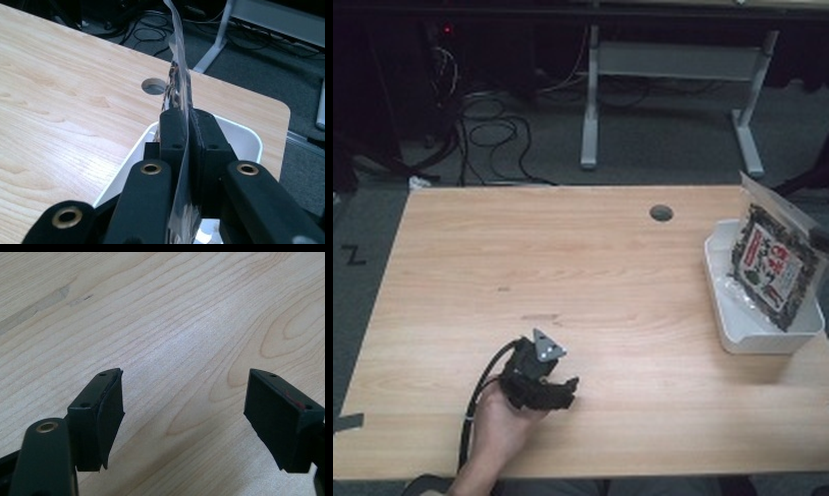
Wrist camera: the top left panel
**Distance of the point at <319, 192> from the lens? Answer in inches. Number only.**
40.7

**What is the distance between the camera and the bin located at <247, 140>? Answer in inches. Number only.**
13.4

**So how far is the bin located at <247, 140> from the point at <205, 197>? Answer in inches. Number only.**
11.0

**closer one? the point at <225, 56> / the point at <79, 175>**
point at <79, 175>

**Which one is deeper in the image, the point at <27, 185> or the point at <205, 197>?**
point at <27, 185>

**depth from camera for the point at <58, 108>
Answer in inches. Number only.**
16.6

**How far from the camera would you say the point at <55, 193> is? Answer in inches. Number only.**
12.8

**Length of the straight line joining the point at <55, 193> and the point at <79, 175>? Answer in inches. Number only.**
1.5

